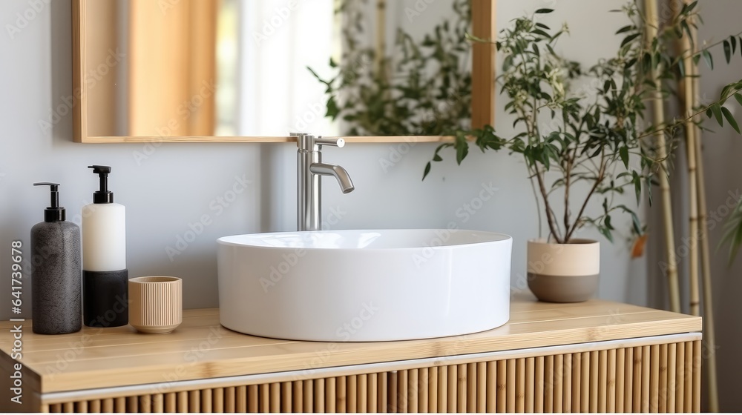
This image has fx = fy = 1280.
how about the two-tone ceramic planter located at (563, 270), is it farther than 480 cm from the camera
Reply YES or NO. NO
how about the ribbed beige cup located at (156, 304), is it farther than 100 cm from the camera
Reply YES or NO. YES
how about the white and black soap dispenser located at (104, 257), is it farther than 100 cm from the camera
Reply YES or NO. YES
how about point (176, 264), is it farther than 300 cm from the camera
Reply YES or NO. NO
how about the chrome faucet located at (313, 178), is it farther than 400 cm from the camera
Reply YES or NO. NO
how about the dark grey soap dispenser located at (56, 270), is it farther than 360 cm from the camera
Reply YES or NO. NO
